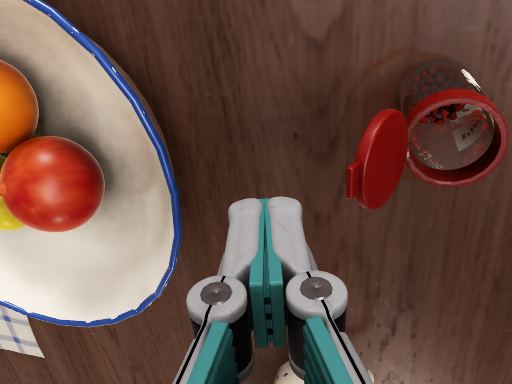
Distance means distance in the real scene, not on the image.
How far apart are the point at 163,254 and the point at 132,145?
0.091 m

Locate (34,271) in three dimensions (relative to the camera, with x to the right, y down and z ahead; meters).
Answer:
(-0.222, 0.080, 0.409)

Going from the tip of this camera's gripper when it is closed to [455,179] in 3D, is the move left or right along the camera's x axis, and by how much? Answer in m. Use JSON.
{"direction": "right", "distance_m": 0.092}

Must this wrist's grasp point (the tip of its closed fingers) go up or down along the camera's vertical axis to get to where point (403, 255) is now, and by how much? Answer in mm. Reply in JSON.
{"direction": "down", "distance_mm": 31}

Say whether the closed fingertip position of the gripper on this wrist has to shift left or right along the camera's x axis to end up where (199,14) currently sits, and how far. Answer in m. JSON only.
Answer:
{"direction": "left", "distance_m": 0.042}

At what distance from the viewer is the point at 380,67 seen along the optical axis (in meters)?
0.262

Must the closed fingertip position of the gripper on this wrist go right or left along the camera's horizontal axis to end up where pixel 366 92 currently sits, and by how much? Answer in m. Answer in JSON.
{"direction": "right", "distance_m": 0.070}

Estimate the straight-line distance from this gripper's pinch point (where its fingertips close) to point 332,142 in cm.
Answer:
17.7

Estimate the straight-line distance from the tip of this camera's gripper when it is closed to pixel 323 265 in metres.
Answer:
0.227

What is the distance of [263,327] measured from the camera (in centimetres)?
11.0

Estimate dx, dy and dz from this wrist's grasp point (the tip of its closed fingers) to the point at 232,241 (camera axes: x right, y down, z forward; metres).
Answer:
(-0.011, -0.005, -0.015)

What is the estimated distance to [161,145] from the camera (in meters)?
0.258

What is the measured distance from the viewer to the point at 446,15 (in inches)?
9.40

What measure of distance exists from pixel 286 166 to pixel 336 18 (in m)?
0.110

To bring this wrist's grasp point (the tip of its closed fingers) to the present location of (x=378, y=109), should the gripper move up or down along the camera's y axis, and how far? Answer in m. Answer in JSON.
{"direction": "up", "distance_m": 0.075}

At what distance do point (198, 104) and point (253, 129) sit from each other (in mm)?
46

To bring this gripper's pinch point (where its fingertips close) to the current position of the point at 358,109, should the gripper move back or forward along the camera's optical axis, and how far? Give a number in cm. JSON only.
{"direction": "forward", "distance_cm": 14.4}

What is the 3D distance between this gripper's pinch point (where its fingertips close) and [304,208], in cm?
19.6

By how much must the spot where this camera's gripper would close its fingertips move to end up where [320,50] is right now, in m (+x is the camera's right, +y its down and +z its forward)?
(0.039, -0.112, 0.132)

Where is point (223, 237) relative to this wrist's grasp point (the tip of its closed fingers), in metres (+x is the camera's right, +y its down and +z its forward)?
(-0.033, 0.022, 0.230)
